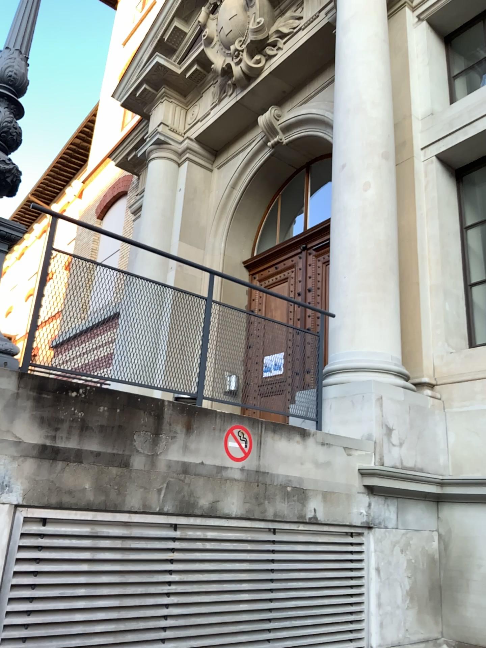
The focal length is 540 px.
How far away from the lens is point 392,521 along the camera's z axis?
366 centimetres

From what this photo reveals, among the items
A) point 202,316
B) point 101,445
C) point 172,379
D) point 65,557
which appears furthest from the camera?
point 202,316

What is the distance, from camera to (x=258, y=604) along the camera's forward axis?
2.89 meters

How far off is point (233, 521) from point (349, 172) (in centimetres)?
324

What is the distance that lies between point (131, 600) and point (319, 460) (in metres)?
1.38

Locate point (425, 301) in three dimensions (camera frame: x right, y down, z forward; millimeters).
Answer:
(1592, -138, 4695)

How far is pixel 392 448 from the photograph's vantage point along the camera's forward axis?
3.85 meters

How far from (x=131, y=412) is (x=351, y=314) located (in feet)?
7.45

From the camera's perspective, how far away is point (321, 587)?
319cm

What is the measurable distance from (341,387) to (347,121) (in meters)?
2.51

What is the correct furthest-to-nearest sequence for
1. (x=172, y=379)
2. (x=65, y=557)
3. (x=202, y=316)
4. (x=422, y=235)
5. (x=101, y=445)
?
(x=422, y=235) → (x=202, y=316) → (x=172, y=379) → (x=101, y=445) → (x=65, y=557)

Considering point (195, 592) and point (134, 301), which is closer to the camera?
point (195, 592)

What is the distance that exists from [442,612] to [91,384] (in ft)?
9.44

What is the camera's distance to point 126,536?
252 cm

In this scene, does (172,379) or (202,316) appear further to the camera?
(202,316)

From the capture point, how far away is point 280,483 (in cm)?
313

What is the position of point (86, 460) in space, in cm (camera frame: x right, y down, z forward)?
(-71, 65, 244)

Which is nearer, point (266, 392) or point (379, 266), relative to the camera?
point (266, 392)

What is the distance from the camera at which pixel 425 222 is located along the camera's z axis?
497cm

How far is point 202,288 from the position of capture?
3.60m

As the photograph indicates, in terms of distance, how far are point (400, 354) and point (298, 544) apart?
6.06 feet

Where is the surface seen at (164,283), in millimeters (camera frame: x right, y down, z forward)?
(-489, -212, 3408)

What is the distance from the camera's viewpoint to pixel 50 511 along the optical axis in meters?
2.32
